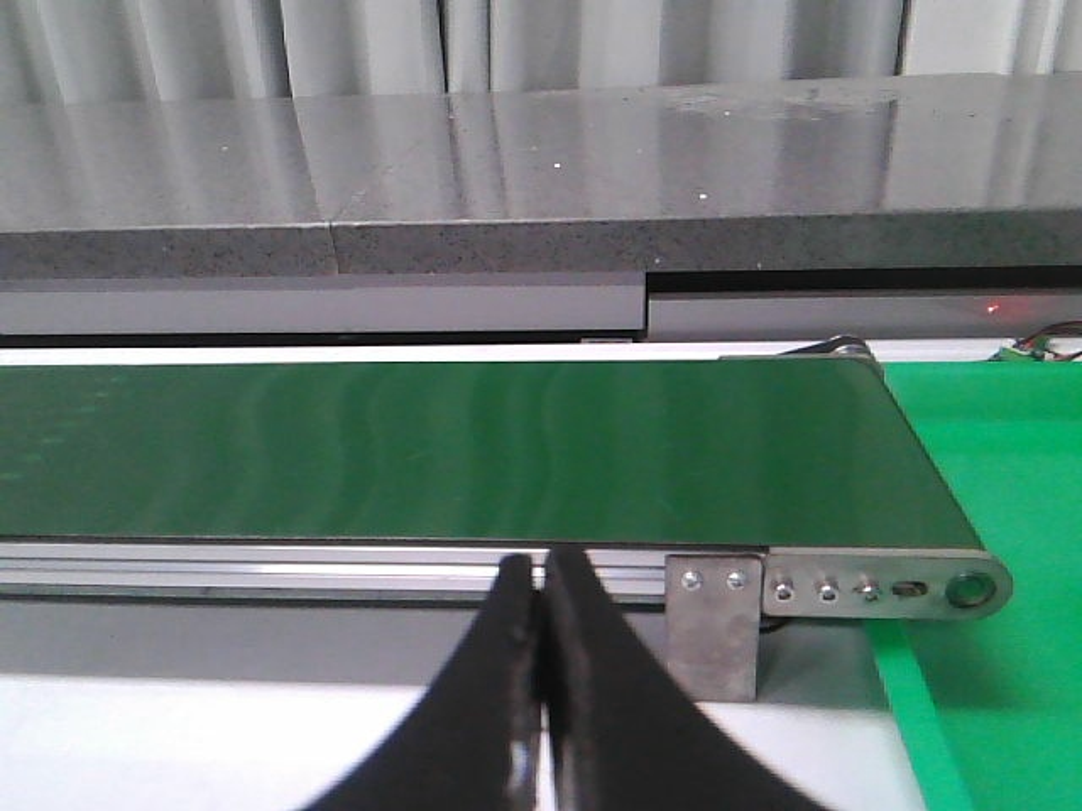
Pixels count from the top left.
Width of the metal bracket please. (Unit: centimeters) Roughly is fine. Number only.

3

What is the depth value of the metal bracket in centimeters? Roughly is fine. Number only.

30

